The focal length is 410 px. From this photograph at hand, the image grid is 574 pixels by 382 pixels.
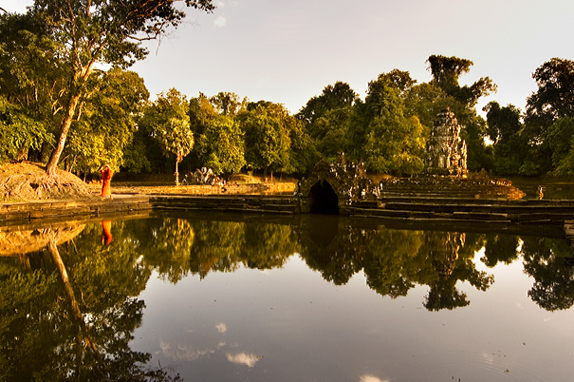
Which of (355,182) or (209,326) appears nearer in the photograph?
(209,326)

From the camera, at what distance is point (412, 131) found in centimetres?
3720

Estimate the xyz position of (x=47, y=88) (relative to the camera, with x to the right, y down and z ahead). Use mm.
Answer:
(-12285, -5236, 20682)

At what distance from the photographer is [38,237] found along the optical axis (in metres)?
9.45

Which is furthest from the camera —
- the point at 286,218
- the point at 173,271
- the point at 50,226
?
the point at 286,218

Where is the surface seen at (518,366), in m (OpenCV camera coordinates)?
(1.72, 1.30, 3.04)

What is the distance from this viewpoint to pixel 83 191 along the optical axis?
18793 mm

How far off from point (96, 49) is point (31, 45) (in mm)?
2632

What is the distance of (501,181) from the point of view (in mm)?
21241

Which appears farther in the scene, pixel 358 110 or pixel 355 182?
pixel 358 110

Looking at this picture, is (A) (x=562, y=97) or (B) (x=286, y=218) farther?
(A) (x=562, y=97)

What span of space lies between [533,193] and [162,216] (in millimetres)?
27266

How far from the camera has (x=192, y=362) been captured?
3073mm

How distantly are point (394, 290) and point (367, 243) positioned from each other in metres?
3.55

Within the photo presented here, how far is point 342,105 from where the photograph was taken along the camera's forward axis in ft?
207

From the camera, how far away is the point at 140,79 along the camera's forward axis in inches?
1568

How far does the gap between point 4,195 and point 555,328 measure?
59.5 ft

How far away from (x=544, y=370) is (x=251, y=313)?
260 centimetres

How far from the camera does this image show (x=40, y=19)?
19079 mm

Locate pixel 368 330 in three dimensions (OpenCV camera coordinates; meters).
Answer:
(0.75, 1.29, 3.77)

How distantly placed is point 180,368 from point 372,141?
3528 centimetres

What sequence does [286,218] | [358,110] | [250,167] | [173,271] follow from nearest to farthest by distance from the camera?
[173,271] < [286,218] < [358,110] < [250,167]

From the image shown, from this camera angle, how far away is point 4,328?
146 inches
